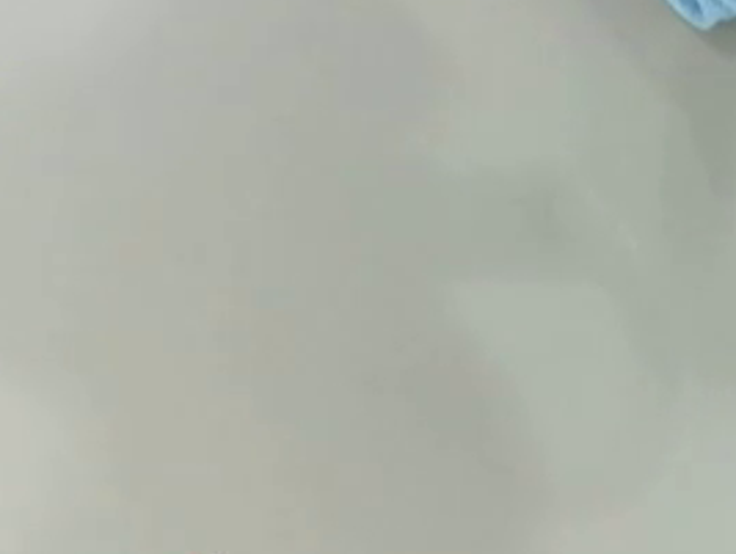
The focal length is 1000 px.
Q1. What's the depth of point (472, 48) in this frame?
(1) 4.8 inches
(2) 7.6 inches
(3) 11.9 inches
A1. 3

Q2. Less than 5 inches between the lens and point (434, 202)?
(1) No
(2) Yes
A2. 1

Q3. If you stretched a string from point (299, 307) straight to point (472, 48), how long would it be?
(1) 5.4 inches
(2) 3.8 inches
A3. 2

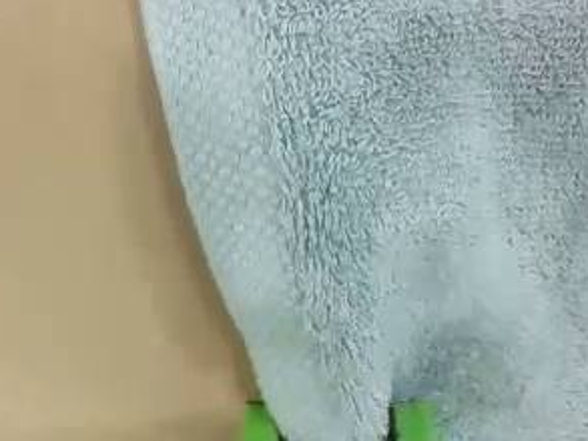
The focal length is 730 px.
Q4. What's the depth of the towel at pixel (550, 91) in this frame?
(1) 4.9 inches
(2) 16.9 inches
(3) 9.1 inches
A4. 1

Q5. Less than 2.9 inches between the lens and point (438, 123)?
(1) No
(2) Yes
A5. 1

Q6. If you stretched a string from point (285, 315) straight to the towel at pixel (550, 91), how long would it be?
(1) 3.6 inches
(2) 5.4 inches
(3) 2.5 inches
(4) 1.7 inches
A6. 3

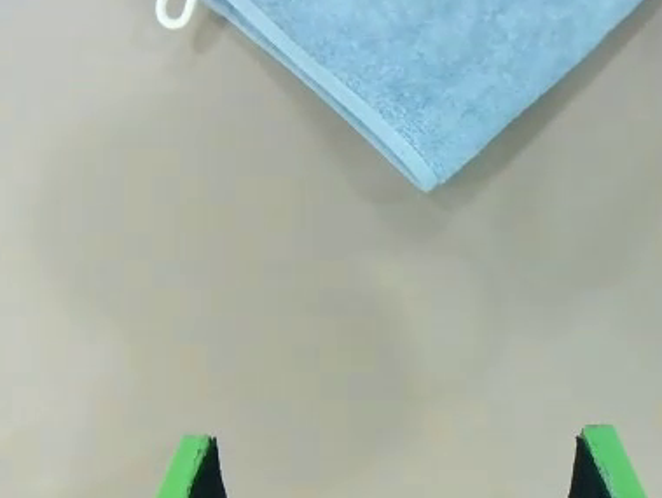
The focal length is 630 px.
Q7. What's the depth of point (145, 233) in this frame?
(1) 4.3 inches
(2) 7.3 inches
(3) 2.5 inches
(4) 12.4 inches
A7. 4

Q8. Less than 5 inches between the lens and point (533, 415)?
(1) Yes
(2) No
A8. 2

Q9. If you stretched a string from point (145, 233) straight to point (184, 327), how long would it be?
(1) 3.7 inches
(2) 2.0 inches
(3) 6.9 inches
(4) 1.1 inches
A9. 2

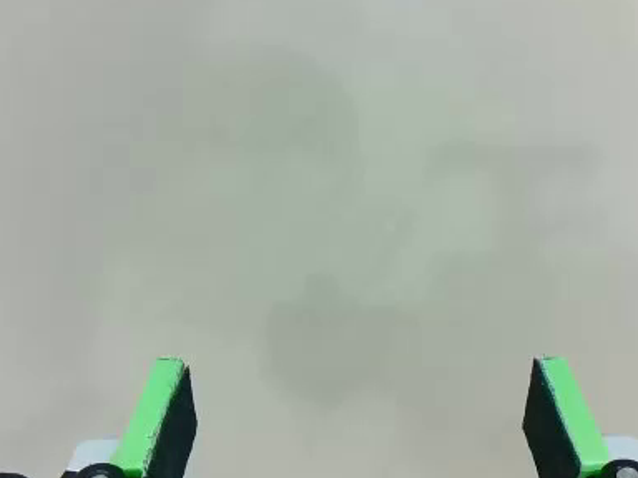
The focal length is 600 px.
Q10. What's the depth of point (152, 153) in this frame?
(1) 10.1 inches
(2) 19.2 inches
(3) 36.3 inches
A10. 1

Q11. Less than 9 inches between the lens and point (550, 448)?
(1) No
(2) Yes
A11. 2

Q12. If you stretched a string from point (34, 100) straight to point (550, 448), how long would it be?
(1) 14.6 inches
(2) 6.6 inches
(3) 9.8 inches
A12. 3

